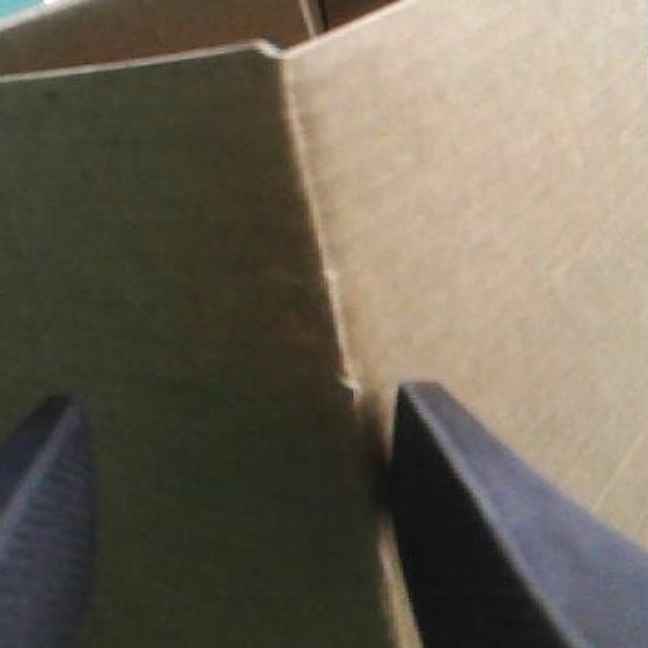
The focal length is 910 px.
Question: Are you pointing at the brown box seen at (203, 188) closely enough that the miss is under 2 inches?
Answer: yes

